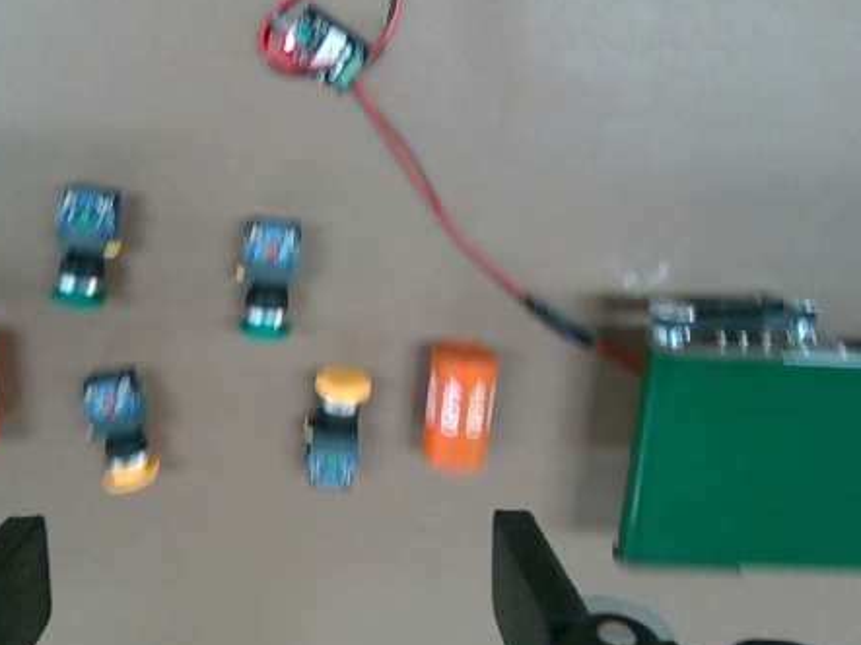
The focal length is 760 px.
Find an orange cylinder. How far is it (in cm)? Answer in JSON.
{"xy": [461, 368], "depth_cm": 49.5}
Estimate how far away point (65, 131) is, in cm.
50.0
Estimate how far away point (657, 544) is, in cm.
49.7
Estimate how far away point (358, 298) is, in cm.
53.0
